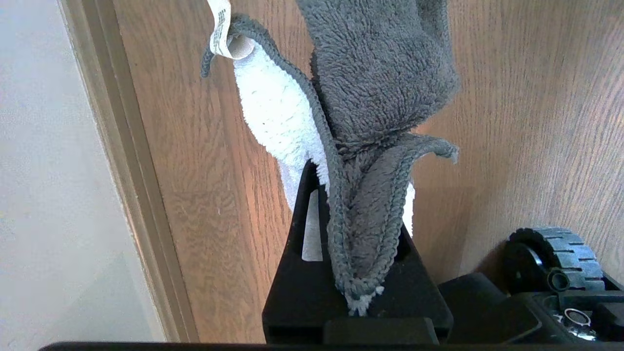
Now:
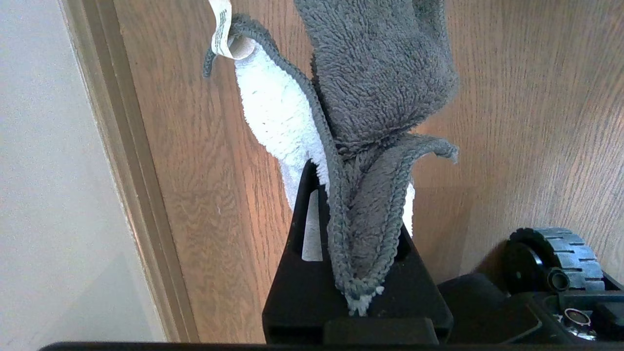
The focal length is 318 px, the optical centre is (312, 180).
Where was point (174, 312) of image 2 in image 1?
[174, 312]
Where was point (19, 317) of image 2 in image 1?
[19, 318]
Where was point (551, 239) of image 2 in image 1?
[550, 238]
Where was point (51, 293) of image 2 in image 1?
[50, 294]
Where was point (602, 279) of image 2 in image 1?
[602, 278]
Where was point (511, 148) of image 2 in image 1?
[511, 149]
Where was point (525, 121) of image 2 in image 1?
[525, 121]
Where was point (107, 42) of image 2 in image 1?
[107, 43]
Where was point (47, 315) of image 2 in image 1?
[47, 316]
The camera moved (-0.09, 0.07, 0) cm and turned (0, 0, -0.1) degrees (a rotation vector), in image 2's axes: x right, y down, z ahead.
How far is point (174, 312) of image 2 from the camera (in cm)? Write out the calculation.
In image 1: (174, 312)
Lens distortion: small
Corrected for the turn = (174, 312) rotated by (0, 0, 0.1) degrees = (174, 312)
Disparity in x = 174 − 174 = 0 px, too small to triangulate
Depth by eye ≈ 57.0 cm
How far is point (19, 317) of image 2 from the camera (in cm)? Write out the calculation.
In image 1: (19, 318)
Lens distortion: small
Corrected for the turn = (19, 318) rotated by (0, 0, 0.1) degrees = (19, 317)
Disparity in x = 19 − 19 = 0 px, too small to triangulate
Depth by eye ≈ 31.4 cm
